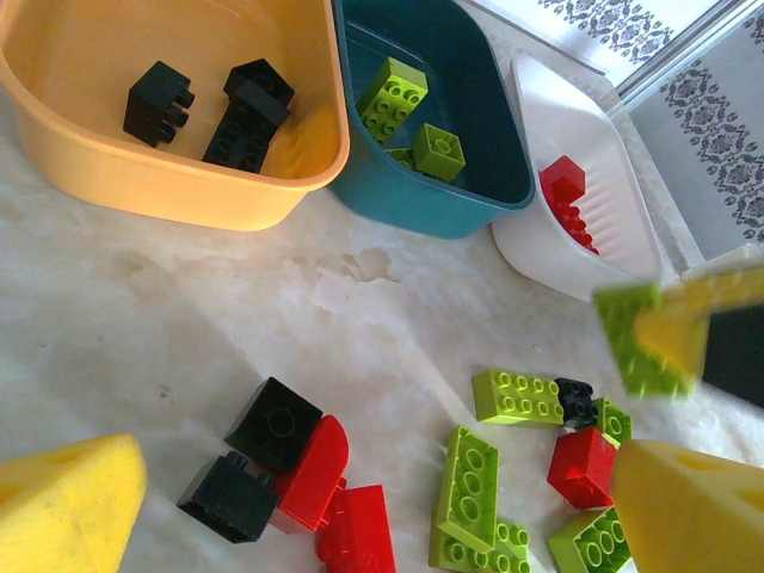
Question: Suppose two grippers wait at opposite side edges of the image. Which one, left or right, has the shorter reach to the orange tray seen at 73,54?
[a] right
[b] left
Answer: [b] left

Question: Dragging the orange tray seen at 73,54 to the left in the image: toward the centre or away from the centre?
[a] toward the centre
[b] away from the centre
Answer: [b] away from the centre

